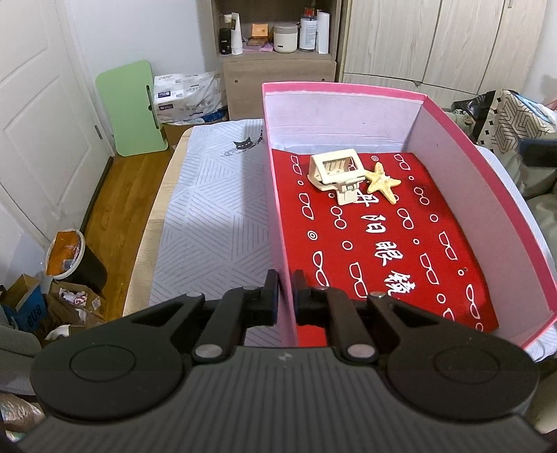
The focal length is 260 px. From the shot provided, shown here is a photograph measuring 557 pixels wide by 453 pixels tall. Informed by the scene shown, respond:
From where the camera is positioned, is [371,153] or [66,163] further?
[66,163]

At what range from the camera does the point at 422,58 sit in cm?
87.0

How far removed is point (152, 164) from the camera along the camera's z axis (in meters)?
1.387

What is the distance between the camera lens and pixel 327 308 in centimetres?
8.9

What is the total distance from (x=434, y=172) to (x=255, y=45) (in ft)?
3.273

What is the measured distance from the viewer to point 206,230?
0.272 meters

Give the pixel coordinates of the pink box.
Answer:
(483,151)

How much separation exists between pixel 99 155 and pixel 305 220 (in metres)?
1.613

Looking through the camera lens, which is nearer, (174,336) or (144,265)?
(174,336)

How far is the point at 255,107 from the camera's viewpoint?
42.07 inches

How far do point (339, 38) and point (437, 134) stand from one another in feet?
2.798

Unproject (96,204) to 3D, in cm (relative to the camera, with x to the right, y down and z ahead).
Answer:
(-107.4, -7.2, 121.1)

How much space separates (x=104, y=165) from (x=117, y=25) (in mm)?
877

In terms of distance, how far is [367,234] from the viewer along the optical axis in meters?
0.237

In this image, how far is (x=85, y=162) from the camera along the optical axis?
1.146 metres

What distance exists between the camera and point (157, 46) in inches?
40.77

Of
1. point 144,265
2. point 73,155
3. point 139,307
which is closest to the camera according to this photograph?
point 139,307

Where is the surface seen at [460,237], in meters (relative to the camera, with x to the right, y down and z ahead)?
(0.185, 0.021, 0.231)
